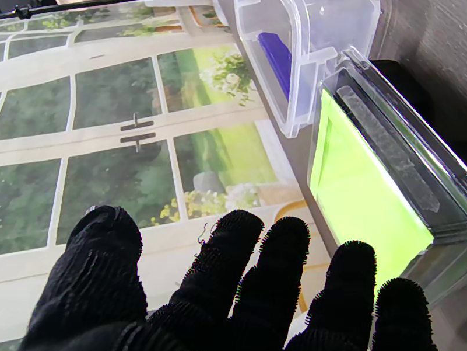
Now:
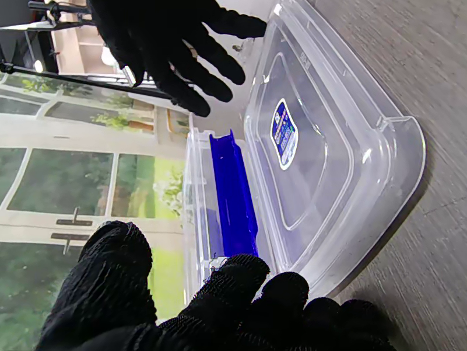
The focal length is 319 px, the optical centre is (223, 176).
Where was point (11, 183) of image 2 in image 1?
[69, 108]
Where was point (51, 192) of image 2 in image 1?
[106, 106]
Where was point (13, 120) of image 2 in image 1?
[48, 56]
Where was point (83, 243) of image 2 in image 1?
[151, 139]
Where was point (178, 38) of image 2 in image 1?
out of view
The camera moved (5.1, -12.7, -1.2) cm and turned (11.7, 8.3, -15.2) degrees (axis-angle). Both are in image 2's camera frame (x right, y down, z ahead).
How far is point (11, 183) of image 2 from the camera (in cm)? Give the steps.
Match in image 1: (69, 108)
Lens distortion: small
Corrected for the turn = (69, 108) rotated by (-11.7, -8.3, 15.2) degrees = (31, 125)
Parallax in y = 125 - 183 = -58 px
Pixels from centre = 125 - 176 = -51 px
Depth = (focal length · move down - pixels from centre · move ahead) / parallax = (319 · (-12.7) - (-51) · (-1.2)) / (-58) = (-4051.3 - 61.2) / (-58) = -4112.5 / (-58) = 70.9 cm
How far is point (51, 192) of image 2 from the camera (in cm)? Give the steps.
Match in image 1: (106, 106)
Lens distortion: small
Corrected for the turn = (106, 106) rotated by (-11.7, -8.3, 15.2) degrees = (71, 134)
Parallax in y = 134 - 192 = -58 px
Pixels from centre = 134 - 176 = -42 px
Depth = (focal length · move down - pixels from centre · move ahead) / parallax = (319 · (-12.7) - (-42) · (-1.2)) / (-58) = (-4051.3 - 50.4) / (-58) = -4101.7 / (-58) = 70.7 cm
